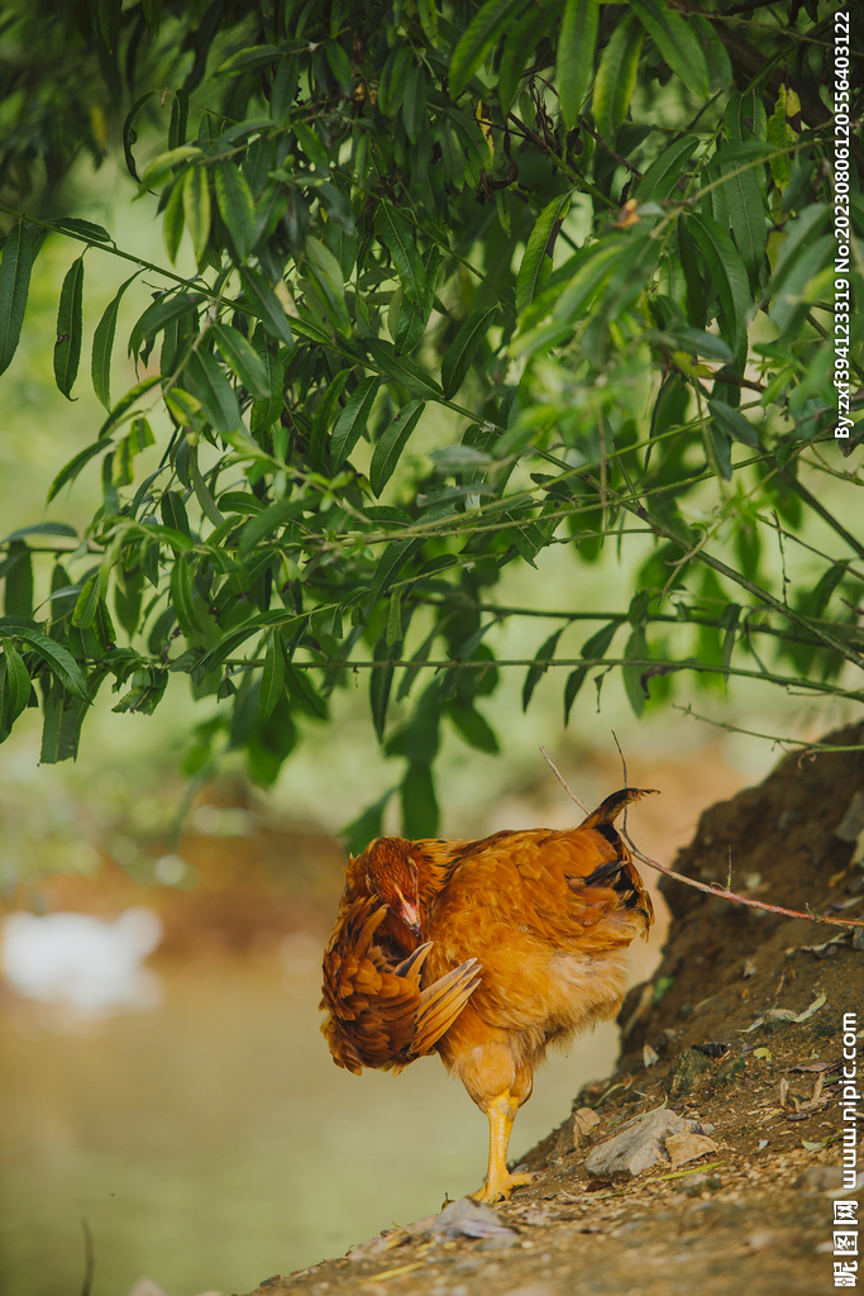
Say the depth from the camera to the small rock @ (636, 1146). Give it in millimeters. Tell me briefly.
1043 millimetres.
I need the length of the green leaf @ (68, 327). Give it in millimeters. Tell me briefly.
Estimated 106 millimetres.
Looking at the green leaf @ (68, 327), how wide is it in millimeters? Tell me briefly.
The green leaf @ (68, 327): about 18 millimetres.
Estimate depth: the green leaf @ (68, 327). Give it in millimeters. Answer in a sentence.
It's 1026 millimetres away.
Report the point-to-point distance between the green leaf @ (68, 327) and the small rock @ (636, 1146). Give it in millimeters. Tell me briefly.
Close to 769 millimetres.
